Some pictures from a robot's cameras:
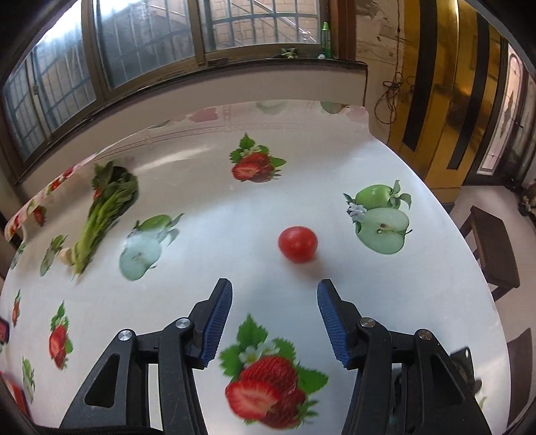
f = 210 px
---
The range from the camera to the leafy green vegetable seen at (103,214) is 21.7 centimeters.
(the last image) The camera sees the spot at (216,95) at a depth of 78.7 centimeters.
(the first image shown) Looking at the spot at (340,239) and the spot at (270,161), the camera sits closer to the spot at (340,239).
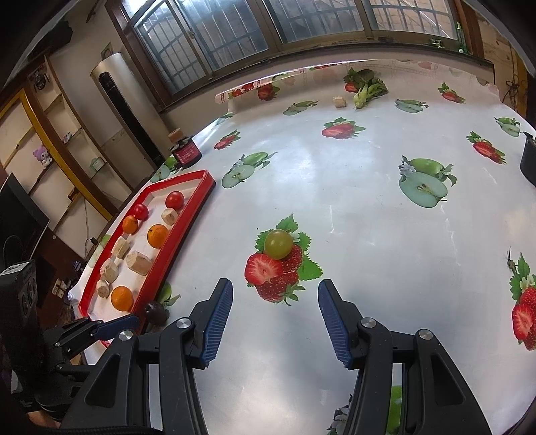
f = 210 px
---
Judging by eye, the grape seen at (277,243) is 18.2 centimeters from the camera.
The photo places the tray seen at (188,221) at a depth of 26.6 centimeters.
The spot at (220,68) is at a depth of 126.6 centimeters.
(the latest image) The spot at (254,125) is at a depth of 45.1 centimeters.
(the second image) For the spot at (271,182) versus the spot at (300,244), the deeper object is the spot at (271,182).
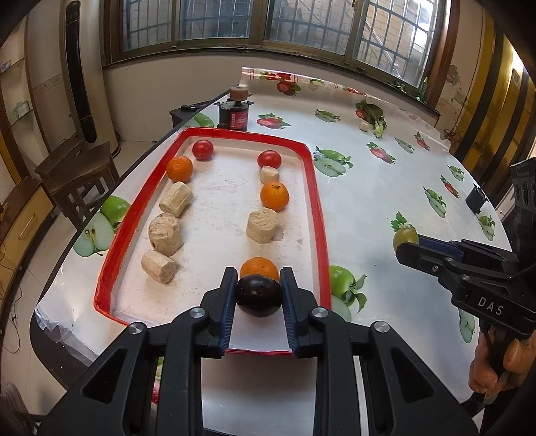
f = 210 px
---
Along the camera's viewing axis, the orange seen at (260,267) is 17.0 centimeters out.
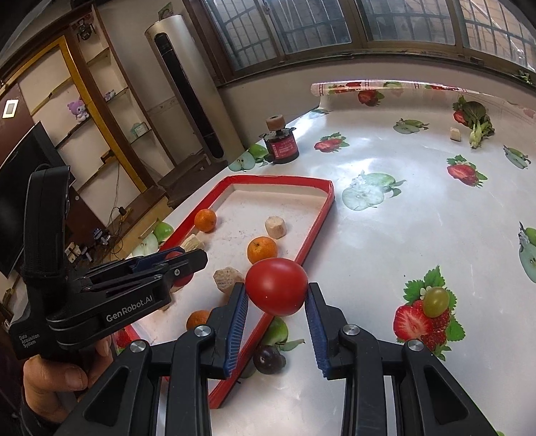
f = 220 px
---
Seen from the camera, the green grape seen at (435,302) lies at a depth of 13.5 centimeters.
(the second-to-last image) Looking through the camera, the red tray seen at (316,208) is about 23.2 centimeters away.
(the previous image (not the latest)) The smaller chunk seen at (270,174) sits 26.8 centimeters from the camera.
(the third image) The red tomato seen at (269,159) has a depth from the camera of 28.1 centimeters.
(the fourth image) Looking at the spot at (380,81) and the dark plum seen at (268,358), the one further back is the spot at (380,81).
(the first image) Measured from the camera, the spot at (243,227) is 21.0 centimeters away.
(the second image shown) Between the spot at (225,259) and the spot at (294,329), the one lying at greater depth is the spot at (225,259).
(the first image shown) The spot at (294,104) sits 26.2 centimeters from the camera.
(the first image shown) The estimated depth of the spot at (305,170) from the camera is 26.1 centimeters.
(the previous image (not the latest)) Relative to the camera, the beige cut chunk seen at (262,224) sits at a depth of 20.1 centimeters.
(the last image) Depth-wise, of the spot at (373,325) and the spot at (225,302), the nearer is the spot at (373,325).
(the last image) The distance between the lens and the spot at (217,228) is 33.8 centimeters.
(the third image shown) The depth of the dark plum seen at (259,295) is 10.5 centimeters.
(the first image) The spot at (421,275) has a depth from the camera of 14.7 centimeters.
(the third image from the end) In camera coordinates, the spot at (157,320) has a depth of 18.0 centimeters.
